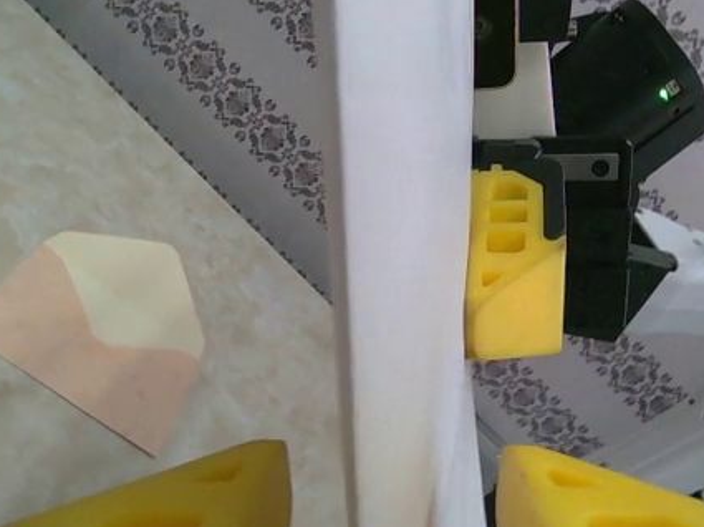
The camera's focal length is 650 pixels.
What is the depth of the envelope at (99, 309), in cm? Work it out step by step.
True size ~ 16.2 cm
Opposite edges: (25, 260), (195, 374)
Apparent size = sqrt((195 - 25)**2 + (374 - 260)**2) = 205 px
Distance = focal length * true size / apparent size = 650 * 16.2 / 205 = 51.4 cm
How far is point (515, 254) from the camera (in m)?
0.171
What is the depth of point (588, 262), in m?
0.231
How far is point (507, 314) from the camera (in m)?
0.163
